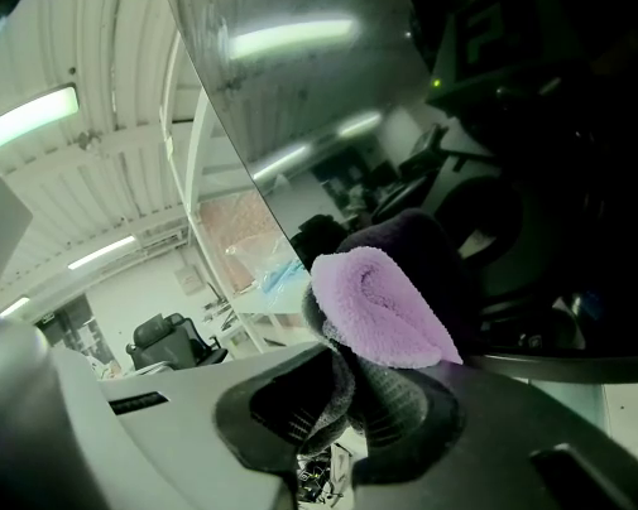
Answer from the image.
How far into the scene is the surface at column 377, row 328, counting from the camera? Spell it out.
Eight centimetres
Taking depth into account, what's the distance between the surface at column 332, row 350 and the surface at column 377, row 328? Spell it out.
Three centimetres
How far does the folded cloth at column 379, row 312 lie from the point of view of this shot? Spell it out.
Eight centimetres
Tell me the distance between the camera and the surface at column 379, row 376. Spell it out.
Eight centimetres
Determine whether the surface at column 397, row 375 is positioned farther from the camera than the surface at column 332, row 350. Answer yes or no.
No
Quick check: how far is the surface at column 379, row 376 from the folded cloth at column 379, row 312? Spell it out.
Three centimetres
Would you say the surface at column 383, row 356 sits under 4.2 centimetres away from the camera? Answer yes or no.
No
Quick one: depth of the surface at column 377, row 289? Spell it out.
Nine centimetres
